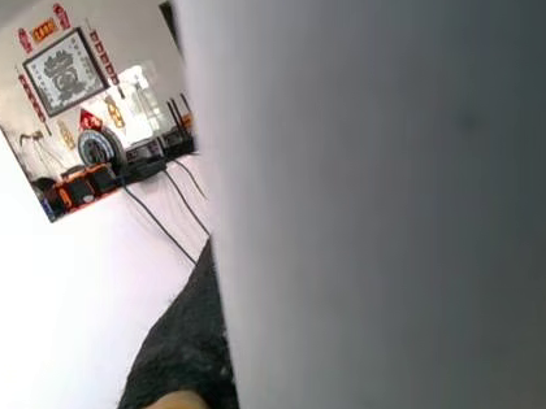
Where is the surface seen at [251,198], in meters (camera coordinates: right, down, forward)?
(-0.002, -0.001, 0.061)

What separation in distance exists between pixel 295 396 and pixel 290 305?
1.1 cm

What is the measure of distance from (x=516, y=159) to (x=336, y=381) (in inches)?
1.24

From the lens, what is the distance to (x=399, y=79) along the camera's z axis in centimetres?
5.1

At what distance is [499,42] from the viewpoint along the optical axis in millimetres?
49

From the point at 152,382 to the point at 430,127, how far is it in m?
0.047

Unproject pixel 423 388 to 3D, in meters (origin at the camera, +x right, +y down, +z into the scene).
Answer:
(0.017, 0.020, 0.059)

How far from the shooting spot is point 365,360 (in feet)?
0.195

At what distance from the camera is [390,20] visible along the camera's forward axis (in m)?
0.050

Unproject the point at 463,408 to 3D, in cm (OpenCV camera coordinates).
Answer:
(2.1, 2.3, 5.9)

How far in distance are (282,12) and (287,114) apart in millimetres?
11

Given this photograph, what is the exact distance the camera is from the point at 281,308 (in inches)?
2.43

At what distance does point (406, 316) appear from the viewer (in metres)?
0.057

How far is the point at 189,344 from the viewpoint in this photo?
0.242 feet

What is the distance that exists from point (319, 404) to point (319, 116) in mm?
33

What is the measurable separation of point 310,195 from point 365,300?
0.042ft

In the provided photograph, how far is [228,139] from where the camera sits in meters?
0.061

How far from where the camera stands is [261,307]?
6.3 cm
